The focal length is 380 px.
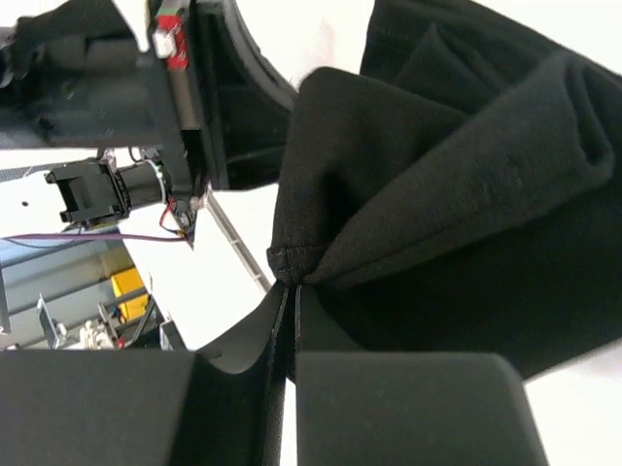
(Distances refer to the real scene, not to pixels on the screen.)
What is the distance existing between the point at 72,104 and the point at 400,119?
14.2 centimetres

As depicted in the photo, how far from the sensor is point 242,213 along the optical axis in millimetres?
399

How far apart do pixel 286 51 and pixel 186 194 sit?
0.128 meters

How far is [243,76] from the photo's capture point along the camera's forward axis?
6.76 inches

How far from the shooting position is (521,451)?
2.8cm

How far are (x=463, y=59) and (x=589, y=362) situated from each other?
14.2 centimetres

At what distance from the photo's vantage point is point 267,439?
0.066 meters

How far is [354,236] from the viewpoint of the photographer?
130 millimetres

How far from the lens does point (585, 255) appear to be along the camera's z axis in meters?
0.136

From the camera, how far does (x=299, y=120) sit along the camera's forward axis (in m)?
0.139

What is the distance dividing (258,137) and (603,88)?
0.148m

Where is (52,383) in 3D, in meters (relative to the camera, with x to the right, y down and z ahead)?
(-0.022, 0.012, 0.032)

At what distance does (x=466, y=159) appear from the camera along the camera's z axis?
0.127 m

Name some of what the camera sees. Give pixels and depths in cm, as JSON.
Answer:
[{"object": "clothing", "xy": [466, 222], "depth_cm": 13.0}]

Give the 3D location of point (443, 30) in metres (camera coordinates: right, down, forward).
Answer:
(0.057, -0.089, 0.161)

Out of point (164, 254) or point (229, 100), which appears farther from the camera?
point (164, 254)

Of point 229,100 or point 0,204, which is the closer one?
point 229,100

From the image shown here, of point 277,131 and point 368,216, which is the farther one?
point 277,131
